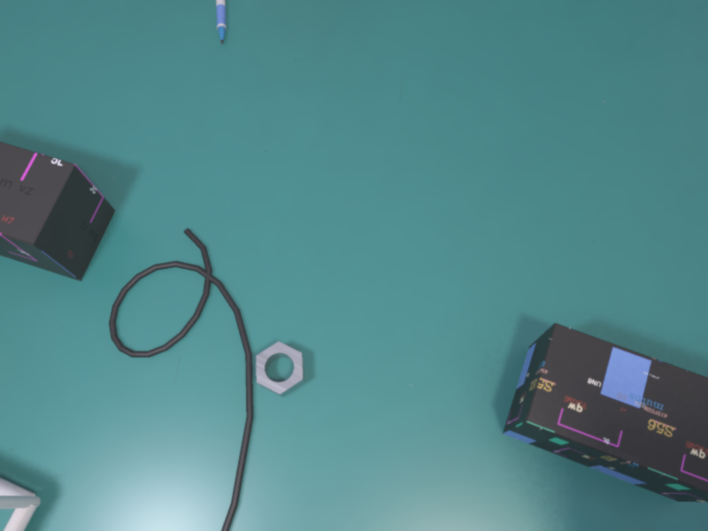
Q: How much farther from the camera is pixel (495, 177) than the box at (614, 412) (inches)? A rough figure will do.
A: 5 inches
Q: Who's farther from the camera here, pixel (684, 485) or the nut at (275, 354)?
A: the nut at (275, 354)
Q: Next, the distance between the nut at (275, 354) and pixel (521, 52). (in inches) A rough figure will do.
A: 13 inches
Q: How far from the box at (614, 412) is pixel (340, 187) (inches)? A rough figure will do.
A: 10 inches
